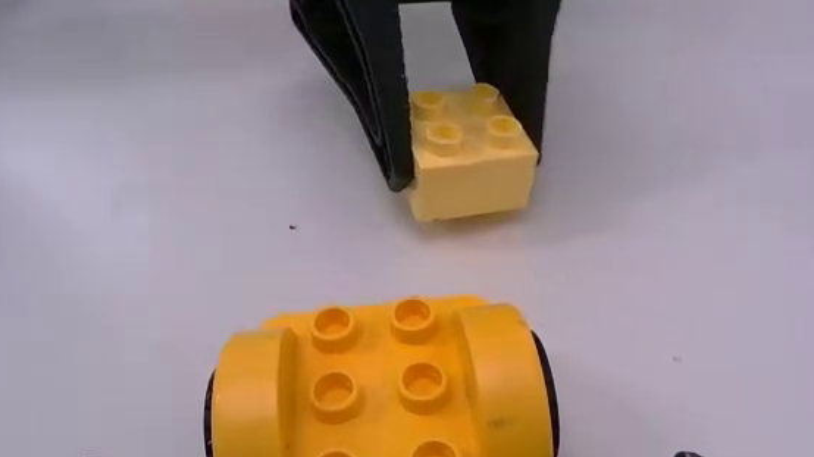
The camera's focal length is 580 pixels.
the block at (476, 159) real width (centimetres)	3.2
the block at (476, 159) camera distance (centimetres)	15.1
